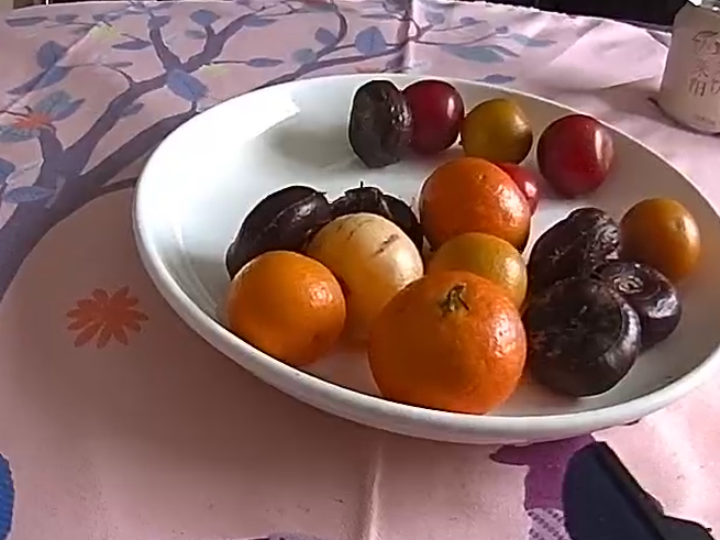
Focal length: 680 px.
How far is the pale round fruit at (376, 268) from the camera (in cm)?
22.4
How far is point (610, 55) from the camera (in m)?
0.517
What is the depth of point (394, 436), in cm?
21.1
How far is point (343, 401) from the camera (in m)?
0.177
